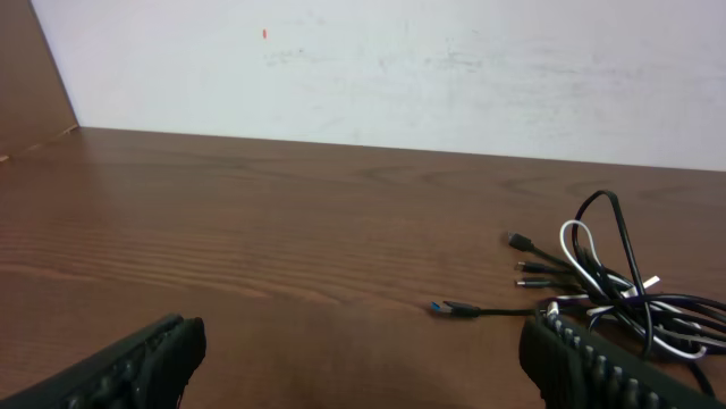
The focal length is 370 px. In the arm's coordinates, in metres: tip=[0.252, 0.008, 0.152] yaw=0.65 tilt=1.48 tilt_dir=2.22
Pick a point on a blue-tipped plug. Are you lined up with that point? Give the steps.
Blue-tipped plug: pixel (447, 307)
Going straight down, the gripper lands: below the picture
Gap right in the picture ≈ 0.078 m
Gap up in the picture ≈ 0.162 m
Picture right, in the arm's axes = (cos(yaw), sin(yaw)) = (cos(0.65), sin(0.65)) = (0.796, 0.605)
Picture up, in the arm's axes = (-sin(yaw), cos(yaw)) = (-0.605, 0.796)
Move = gap right × picture right + gap up × picture up = 0.078 × (0.796, 0.605) + 0.162 × (-0.605, 0.796) = (-0.036, 0.176) m
Target = tip + move = (0.252, 0.008) + (-0.036, 0.176) = (0.216, 0.184) m
Length of the move = √((-0.036)² + 0.176²) = 0.180 m
Lined up (within 0.02 m)? 0.180 ≥ 0.02, so no
